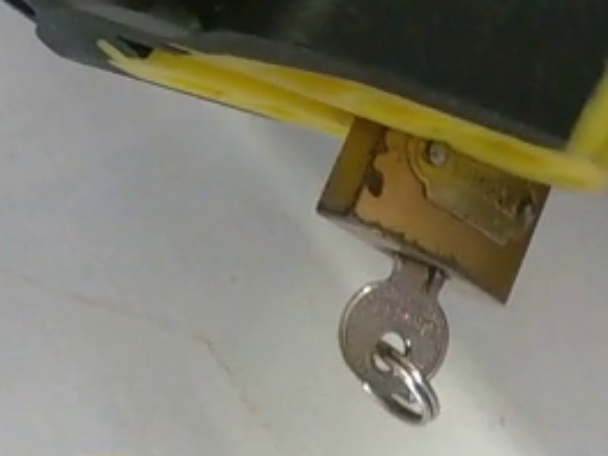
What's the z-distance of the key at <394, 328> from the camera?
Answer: Close to 11.7 cm.
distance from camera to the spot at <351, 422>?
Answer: Approximately 16.0 cm.
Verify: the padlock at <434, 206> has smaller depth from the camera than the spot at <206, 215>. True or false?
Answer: True
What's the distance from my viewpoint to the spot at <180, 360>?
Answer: 16.3 cm.
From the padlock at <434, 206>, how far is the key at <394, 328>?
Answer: It comes to 1.9 cm.
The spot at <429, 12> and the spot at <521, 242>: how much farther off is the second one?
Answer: I'd say 4.4 cm.
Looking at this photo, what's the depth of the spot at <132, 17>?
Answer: Roughly 6.8 cm from the viewpoint.
